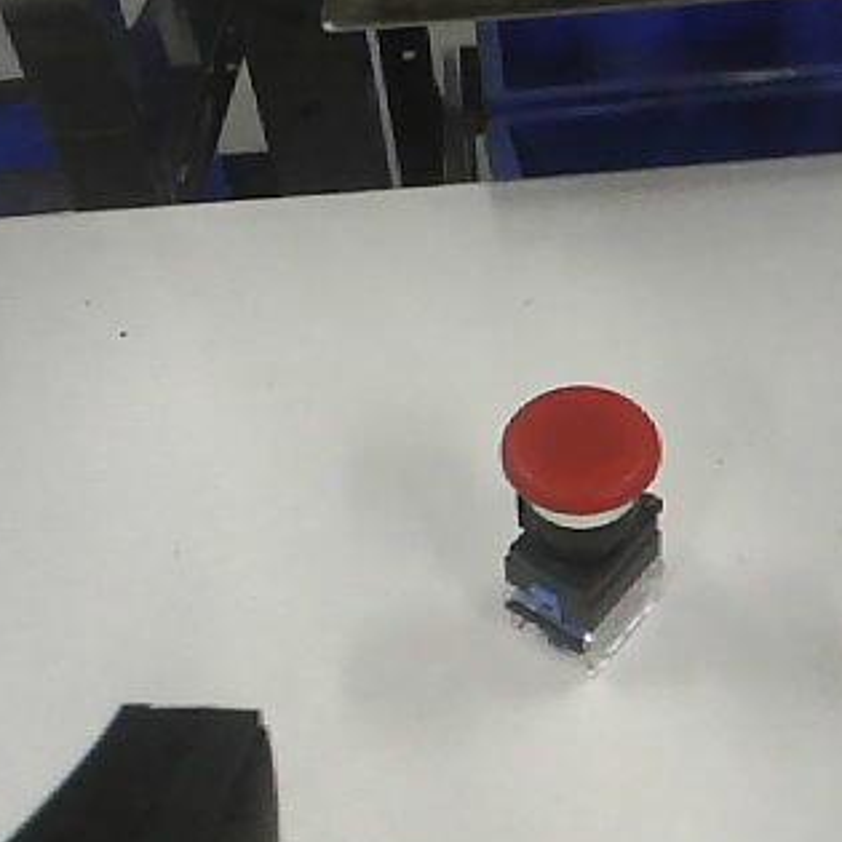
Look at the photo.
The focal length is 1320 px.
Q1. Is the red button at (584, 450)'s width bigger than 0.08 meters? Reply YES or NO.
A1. NO

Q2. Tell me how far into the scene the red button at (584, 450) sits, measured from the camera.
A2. roughly 309 millimeters

